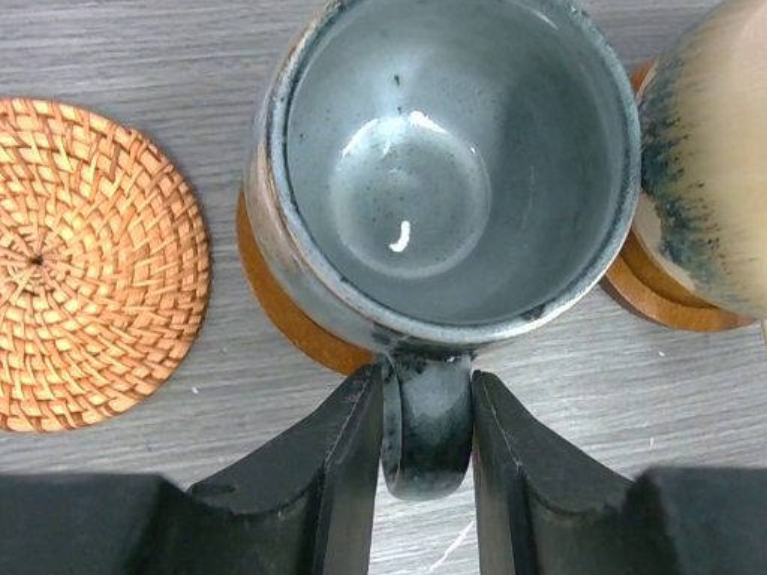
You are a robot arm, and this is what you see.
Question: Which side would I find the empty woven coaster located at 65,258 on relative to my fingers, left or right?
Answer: Left

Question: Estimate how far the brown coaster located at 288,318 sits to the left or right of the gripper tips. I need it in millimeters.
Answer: 46 mm left

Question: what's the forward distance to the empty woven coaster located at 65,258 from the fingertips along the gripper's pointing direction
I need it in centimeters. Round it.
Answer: 5 cm

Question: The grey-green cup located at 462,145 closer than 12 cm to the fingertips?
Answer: Yes

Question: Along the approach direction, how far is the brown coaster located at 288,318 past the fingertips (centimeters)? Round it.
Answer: 4 cm

